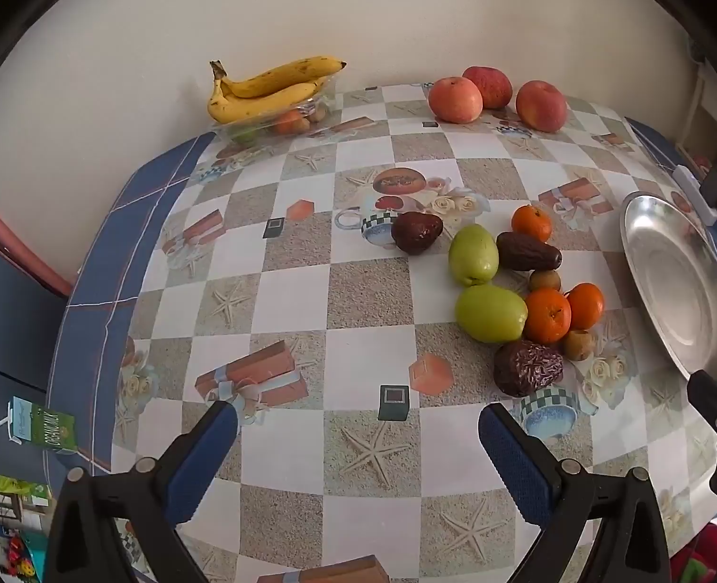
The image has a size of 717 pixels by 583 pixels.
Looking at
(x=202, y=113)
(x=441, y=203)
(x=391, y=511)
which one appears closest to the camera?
(x=391, y=511)

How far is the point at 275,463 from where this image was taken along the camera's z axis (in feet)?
0.570

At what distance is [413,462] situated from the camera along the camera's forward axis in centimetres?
16.2

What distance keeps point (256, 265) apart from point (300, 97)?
9.69 inches

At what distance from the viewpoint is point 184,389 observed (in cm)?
21.3

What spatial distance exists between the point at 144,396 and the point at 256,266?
0.578 ft

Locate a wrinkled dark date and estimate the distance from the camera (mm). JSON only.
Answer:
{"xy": [528, 367], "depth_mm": 151}

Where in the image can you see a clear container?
(275, 122)

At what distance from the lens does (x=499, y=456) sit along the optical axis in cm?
7.9

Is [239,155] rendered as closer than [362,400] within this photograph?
No

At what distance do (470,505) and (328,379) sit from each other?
0.134 m

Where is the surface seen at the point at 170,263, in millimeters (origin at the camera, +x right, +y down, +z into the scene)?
(-221, -38, 292)

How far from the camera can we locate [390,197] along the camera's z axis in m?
0.272

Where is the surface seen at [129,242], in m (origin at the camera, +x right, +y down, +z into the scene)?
(-0.357, -0.086, 0.347)

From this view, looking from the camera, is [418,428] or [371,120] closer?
[418,428]

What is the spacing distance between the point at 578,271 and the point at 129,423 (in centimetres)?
45.6

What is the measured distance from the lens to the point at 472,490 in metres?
0.144

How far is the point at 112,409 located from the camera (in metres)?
0.215

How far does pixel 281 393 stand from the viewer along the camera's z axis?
199 mm
